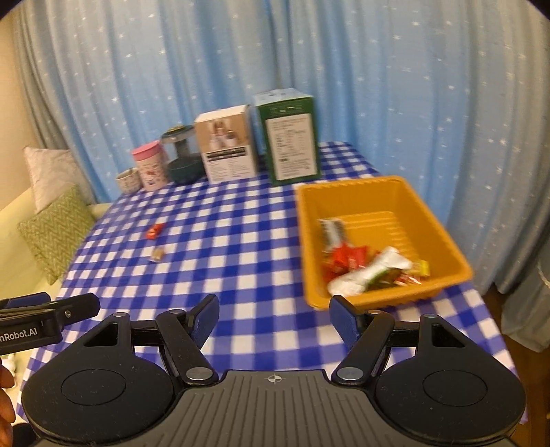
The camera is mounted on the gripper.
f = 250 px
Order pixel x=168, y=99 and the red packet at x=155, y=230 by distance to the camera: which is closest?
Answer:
The red packet at x=155, y=230 sits closer.
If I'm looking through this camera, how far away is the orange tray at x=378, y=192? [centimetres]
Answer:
I'd say 45.7 cm.
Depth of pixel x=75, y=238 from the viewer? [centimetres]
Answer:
I'd say 102.6 cm.
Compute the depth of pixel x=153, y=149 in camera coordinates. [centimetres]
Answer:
Pixel x=153, y=149 sits about 68.1 cm away.
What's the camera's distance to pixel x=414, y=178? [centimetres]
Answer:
I'd estimate 85.4 cm.
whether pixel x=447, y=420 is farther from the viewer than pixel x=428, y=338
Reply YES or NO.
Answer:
NO
